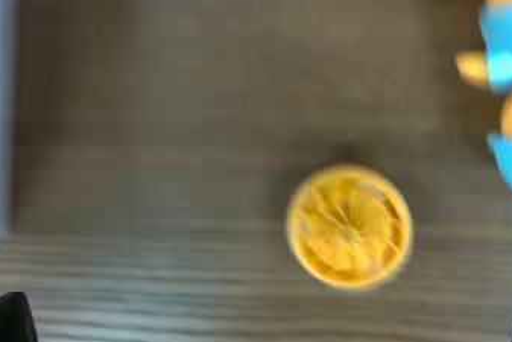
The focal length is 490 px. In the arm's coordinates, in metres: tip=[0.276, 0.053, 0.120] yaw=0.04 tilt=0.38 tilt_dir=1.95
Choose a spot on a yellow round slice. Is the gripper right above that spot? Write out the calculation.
Yellow round slice: pixel (350, 218)
Going straight down, the gripper lands at: (318, 203)
Error right in the image: about 0.014 m
Error up in the image: about -0.006 m
Image right, in the arm's axes = (cos(yaw), sin(yaw)) = (cos(0.04), sin(0.04)) = (0.999, 0.040)
Image up, in the arm's axes = (-sin(yaw), cos(yaw)) = (-0.040, 0.999)
Move = error right * image right + error up * image up = 0.014 * (0.999, 0.040) + (-0.006) * (-0.040, 0.999) = (0.014, -0.005) m
New position = tip + move = (0.276, 0.053) + (0.014, -0.005) = (0.290, 0.048) m
Distance to move = sqrt(0.014^2 + (-0.005)^2) = 0.015 m
Lined up (within 0.02 m)? 0.015 < 0.02, so yes
